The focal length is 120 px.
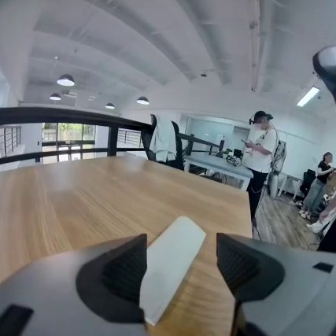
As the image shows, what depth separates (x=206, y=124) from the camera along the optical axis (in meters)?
4.906

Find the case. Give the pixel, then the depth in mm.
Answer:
(173, 264), 131 mm

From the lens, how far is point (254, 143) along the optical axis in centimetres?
130.7

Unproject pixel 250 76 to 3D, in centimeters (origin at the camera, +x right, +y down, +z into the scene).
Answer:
(239.8, -284.4, 263.2)

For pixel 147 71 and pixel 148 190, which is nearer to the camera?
pixel 148 190

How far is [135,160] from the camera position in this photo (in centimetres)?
74.8

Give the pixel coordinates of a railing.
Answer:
(25,119)

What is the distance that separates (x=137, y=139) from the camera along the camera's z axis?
5992 millimetres

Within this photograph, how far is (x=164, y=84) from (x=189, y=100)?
1.459 metres

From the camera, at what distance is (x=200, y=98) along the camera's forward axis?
13.726 ft

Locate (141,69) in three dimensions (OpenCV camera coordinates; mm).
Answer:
(-1054, -3647, 3716)

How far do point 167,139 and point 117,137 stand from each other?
38.0 centimetres

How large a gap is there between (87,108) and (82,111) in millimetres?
5993

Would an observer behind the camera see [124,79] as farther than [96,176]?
Yes

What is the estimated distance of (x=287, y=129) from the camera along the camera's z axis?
2695mm

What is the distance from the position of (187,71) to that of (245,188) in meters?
4.492

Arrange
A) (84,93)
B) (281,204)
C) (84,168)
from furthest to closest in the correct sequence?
(84,93) → (281,204) → (84,168)

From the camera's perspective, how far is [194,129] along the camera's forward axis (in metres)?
5.206

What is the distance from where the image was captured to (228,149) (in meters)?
2.613
